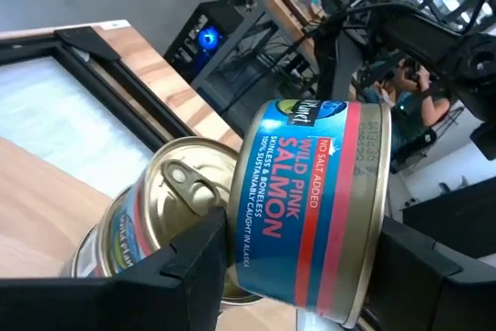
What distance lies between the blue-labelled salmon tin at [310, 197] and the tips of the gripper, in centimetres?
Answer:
2.8 centimetres
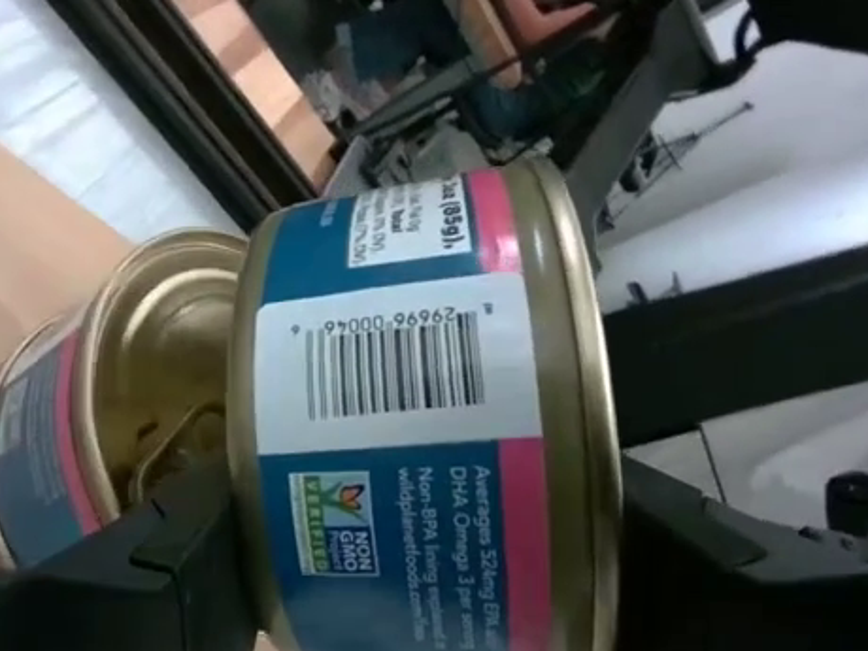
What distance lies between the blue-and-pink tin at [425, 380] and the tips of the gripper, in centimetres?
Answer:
3.9 centimetres
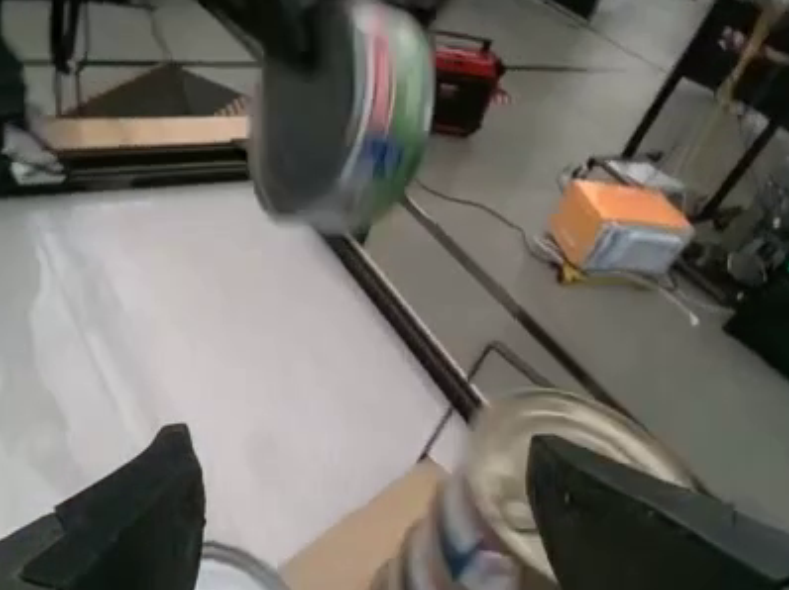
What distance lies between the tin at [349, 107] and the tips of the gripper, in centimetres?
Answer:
16.2 centimetres
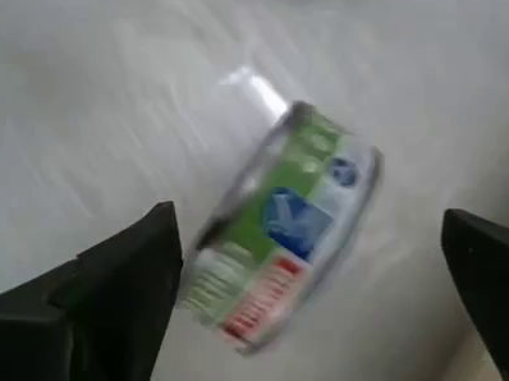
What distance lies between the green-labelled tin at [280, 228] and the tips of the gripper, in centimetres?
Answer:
1.1 centimetres
